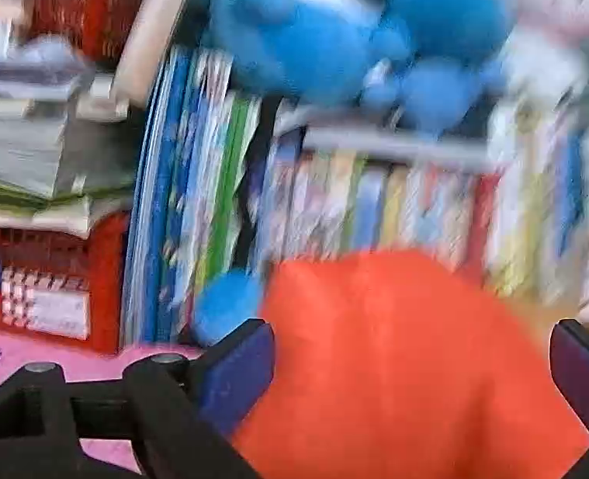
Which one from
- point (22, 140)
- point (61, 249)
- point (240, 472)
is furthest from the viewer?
point (61, 249)

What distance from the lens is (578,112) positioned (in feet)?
1.887

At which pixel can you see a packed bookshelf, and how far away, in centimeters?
(573, 194), 58.5 centimeters

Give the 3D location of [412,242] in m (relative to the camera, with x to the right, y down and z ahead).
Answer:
(0.118, 0.003, 0.575)

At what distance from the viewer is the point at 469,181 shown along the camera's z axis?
1.803 ft

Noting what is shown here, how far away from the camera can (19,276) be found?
52.4 cm

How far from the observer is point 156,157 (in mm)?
512

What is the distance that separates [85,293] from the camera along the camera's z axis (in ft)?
1.716

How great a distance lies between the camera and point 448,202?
558mm

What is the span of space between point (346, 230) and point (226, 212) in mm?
121

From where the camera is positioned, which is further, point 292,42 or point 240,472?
point 292,42

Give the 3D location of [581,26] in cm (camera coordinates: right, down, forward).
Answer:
(32.0, -24.3, 56.9)

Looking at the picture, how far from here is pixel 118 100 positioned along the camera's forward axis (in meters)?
0.494

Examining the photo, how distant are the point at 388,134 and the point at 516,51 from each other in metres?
0.188

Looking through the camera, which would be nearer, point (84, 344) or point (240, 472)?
point (240, 472)

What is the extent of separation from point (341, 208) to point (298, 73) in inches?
5.40

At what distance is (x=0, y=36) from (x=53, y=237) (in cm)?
18.9

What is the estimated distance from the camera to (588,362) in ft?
0.350

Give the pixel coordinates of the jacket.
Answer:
(395, 411)
